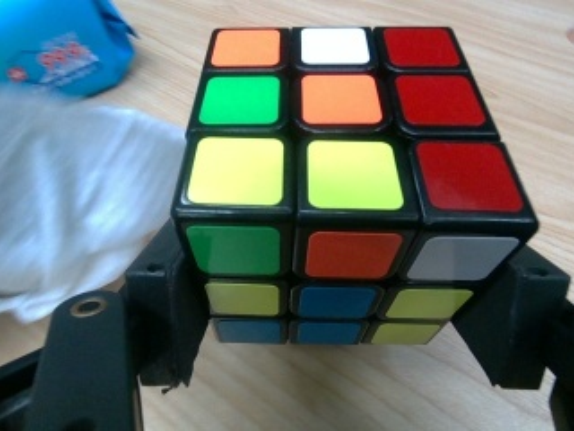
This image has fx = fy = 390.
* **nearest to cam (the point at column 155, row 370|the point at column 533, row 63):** point at column 155, row 370
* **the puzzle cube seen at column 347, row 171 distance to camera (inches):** 2.2
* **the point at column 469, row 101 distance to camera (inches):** 2.6
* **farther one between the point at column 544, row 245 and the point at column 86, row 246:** point at column 544, row 245
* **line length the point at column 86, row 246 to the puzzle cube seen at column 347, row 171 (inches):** 3.4
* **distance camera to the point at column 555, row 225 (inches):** 6.5
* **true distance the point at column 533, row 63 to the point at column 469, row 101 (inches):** 8.9
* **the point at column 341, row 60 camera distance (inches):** 2.9
